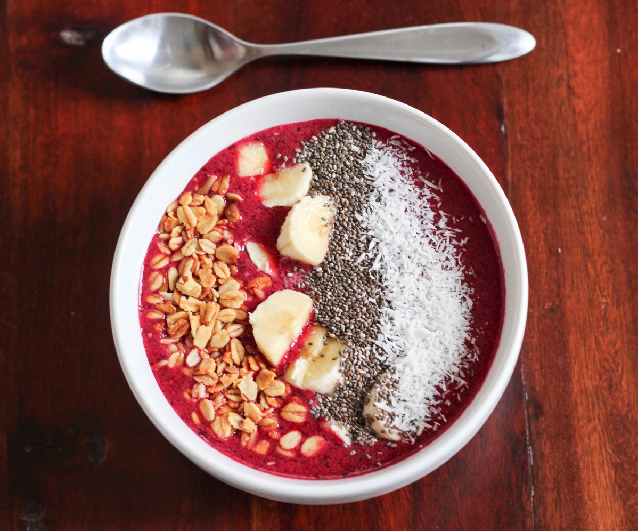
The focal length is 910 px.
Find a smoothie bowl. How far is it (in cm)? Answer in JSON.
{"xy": [321, 296], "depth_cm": 31.8}
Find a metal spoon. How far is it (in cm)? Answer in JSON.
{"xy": [223, 51], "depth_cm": 35.8}
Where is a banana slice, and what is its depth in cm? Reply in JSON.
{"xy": [280, 322], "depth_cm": 31.2}
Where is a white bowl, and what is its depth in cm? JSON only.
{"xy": [180, 177], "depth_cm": 32.6}
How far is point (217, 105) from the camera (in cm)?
35.7
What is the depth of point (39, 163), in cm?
35.7
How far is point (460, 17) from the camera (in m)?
0.36
